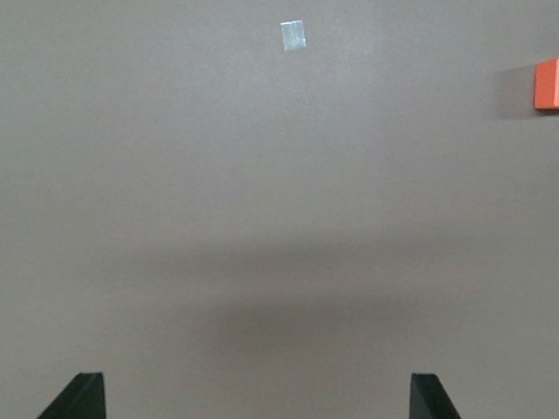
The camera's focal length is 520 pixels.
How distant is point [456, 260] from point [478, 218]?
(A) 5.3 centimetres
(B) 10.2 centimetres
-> (A) 5.3 centimetres
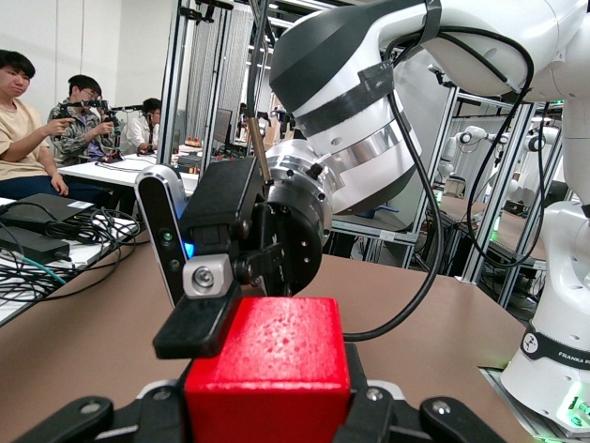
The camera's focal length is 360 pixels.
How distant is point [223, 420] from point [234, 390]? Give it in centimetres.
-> 1.1 centimetres
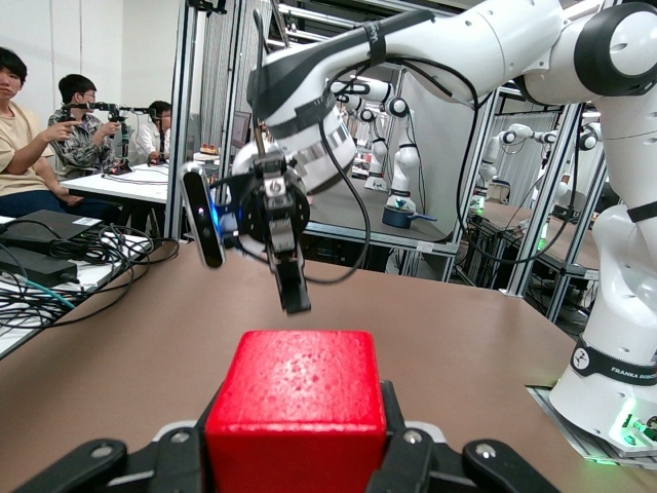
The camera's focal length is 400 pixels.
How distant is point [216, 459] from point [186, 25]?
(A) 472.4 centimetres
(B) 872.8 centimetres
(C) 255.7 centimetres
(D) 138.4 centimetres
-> (D) 138.4 centimetres
